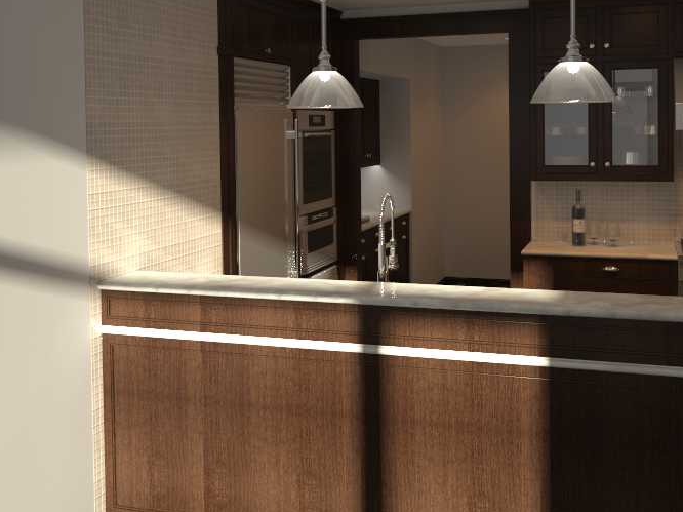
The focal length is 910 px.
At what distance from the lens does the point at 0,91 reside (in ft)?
10.3

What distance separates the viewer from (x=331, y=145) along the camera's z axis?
6.58 metres

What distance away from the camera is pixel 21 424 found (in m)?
3.37

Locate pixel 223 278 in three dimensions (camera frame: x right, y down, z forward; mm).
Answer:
(-503, 94, 3859)

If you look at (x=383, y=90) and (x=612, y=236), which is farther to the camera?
(x=383, y=90)

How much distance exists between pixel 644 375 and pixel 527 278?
2790 millimetres

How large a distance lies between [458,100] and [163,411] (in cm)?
698

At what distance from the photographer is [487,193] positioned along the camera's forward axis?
10.1m

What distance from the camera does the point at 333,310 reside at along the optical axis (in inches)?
138

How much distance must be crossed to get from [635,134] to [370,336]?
10.6 ft

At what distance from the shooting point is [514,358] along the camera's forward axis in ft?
10.8

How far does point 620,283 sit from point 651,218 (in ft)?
2.37

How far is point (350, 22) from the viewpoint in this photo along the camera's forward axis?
21.9 ft

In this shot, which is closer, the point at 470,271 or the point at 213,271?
the point at 213,271

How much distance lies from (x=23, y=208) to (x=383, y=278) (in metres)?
1.49

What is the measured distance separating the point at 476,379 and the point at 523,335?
241mm

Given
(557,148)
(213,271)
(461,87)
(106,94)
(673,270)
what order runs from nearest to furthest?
(106,94) → (213,271) → (673,270) → (557,148) → (461,87)

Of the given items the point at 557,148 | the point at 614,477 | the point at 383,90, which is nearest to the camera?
the point at 614,477

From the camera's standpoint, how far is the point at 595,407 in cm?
326

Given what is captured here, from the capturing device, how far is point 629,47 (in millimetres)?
5842

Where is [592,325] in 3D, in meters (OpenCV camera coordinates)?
(0.87, 0.24, 3.21)

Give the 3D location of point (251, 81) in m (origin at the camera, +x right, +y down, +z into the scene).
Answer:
(-0.53, -1.03, 5.27)
